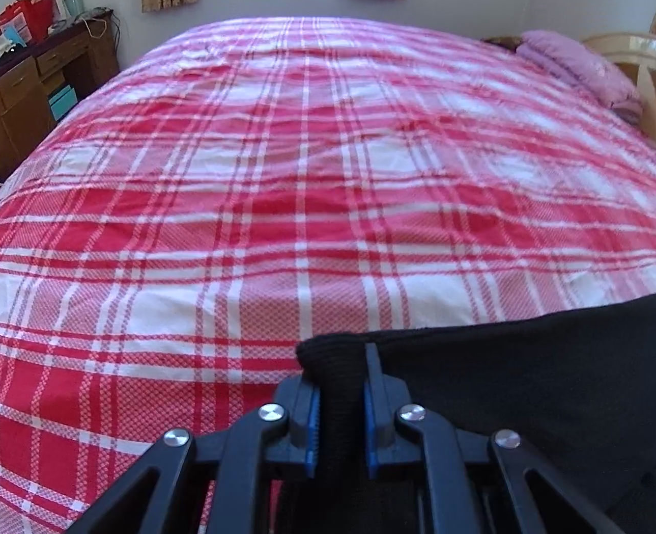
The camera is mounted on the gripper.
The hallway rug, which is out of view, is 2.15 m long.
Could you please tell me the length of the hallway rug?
2.15 m
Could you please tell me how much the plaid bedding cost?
I'm sorry, but the photo can't tell me what the bedding cost.
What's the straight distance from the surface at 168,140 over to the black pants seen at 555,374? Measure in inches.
14 inches
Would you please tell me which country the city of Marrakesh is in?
Morocco
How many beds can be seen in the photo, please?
One bed.
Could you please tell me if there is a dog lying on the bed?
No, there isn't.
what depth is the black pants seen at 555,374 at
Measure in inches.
5 inches
